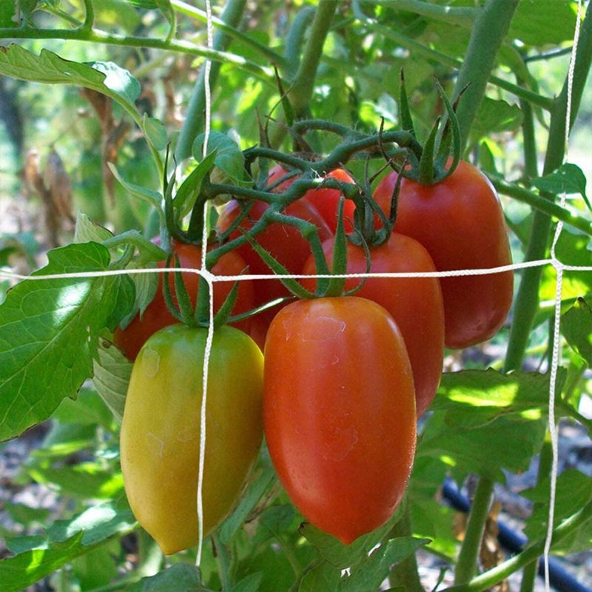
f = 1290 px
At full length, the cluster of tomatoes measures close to 0.15 m.
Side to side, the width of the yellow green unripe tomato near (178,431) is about 0.04 m.
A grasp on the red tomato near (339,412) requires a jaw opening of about 0.05 m.
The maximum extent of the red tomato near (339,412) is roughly 0.07 m.
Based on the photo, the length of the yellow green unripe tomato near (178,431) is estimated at 0.07 m.
